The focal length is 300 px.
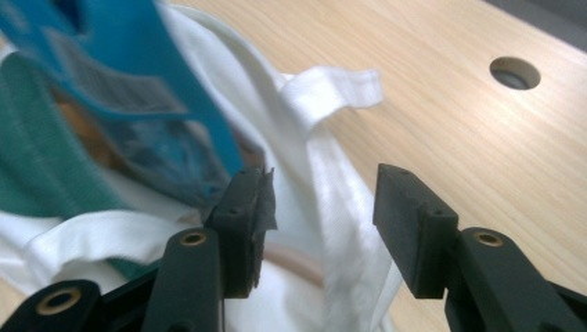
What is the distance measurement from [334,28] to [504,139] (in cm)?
22.0

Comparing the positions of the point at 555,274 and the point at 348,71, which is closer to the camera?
the point at 555,274

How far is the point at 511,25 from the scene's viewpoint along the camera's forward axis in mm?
351

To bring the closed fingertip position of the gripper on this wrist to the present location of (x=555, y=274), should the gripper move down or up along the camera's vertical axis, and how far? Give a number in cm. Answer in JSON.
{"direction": "down", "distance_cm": 7.0}

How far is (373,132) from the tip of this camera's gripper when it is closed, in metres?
0.193

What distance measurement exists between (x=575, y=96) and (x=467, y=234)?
34.2 centimetres

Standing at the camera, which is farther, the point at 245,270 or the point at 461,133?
the point at 461,133

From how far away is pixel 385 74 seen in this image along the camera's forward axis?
32.3 cm

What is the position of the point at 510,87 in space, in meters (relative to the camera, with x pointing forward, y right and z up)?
(0.306, 0.224, 0.081)

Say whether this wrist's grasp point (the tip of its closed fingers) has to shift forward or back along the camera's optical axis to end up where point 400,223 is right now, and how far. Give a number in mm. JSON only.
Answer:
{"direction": "back", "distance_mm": 30}

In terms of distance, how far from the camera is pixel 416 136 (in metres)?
0.282

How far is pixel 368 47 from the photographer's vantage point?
13.52 inches

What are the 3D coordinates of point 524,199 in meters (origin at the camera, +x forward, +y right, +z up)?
(0.246, 0.191, -0.027)

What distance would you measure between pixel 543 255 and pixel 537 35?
263 millimetres

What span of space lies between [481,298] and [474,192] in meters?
0.229

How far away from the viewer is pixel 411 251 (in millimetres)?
77

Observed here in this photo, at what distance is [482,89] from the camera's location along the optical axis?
0.306 meters

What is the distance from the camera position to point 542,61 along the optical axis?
32.1 cm

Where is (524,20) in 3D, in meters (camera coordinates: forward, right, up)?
(1.316, 1.023, 0.649)

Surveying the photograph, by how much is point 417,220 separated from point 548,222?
0.239m

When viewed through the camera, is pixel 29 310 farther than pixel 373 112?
No

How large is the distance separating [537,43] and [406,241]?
387 mm

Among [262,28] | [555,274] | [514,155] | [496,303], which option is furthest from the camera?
[262,28]

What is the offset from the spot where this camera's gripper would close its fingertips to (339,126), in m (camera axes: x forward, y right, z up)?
(0.180, 0.037, 0.048)

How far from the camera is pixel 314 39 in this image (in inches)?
13.95

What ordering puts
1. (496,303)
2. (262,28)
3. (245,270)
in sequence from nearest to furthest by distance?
1. (496,303)
2. (245,270)
3. (262,28)

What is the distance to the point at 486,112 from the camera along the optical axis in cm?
29.1
